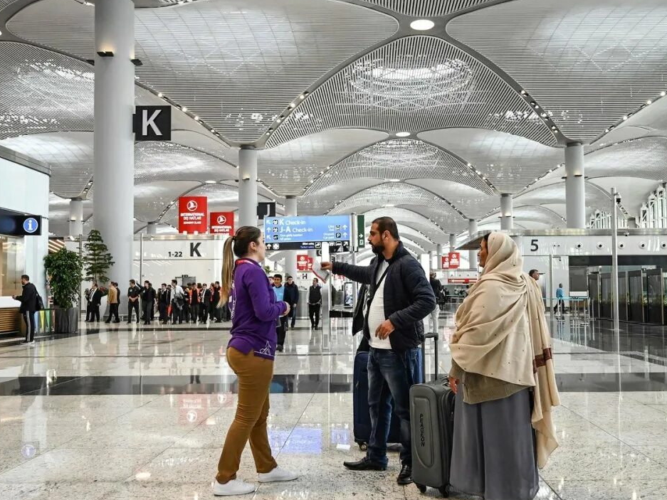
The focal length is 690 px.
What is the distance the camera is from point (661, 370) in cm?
941

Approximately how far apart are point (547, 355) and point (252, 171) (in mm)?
31805

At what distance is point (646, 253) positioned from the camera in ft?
99.8

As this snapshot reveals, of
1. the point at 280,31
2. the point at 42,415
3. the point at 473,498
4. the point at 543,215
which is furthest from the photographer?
the point at 543,215

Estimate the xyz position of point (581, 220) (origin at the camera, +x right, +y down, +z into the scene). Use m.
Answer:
(12.21, -1.44, 34.24)

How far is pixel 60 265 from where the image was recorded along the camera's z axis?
56.1 feet

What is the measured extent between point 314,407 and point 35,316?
12.1m

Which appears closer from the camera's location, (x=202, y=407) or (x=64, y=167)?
(x=202, y=407)

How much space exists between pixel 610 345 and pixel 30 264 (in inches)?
518

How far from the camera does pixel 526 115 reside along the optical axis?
31.1 metres

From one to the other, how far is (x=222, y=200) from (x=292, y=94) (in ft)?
102

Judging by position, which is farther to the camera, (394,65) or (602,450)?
(394,65)

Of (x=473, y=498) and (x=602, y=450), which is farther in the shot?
(x=602, y=450)

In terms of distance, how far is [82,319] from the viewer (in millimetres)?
28270

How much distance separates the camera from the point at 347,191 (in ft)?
176

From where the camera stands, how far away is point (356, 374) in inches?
195

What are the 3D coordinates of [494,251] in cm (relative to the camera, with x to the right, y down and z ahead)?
(86, 1, 372)

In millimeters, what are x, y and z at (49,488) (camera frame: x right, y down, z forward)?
(-1623, 1362, 3963)

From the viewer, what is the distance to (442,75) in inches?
1101

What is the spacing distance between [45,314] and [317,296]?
7.54 meters

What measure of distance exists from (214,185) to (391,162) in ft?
49.9

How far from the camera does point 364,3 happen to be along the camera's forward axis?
71.0 ft

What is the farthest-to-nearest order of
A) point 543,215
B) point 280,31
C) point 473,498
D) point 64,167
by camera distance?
point 543,215, point 64,167, point 280,31, point 473,498
